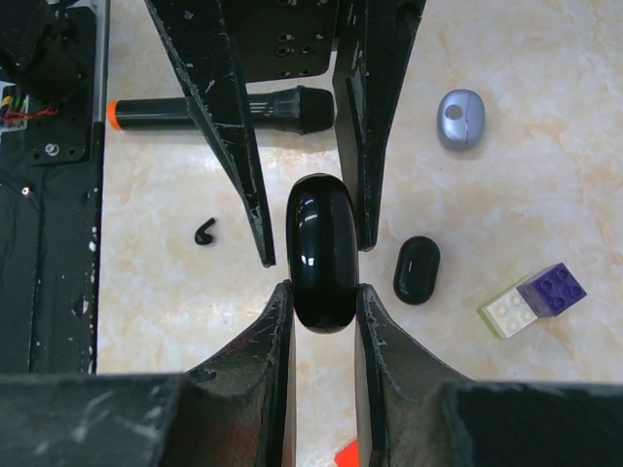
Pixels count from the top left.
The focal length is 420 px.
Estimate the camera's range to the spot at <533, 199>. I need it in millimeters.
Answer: 413
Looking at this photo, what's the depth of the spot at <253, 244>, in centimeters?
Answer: 44.2
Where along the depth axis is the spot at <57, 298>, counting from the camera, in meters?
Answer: 0.455
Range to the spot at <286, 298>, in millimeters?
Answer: 127
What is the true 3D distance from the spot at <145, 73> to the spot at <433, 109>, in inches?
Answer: 13.2
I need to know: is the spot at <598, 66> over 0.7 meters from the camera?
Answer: nope
